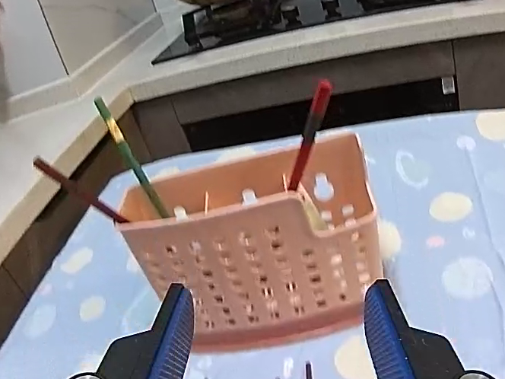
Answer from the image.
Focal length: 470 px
- The pink perforated utensil holder at 268,278 width? Reply in plain English.
- The pink perforated utensil holder at 268,278 is approximately 17.9 cm in width.
- I'd like the distance from the camera to the pink perforated utensil holder at 268,278. Reply in plain English.
- The z-distance from the camera to the pink perforated utensil holder at 268,278 is 34.7 cm.
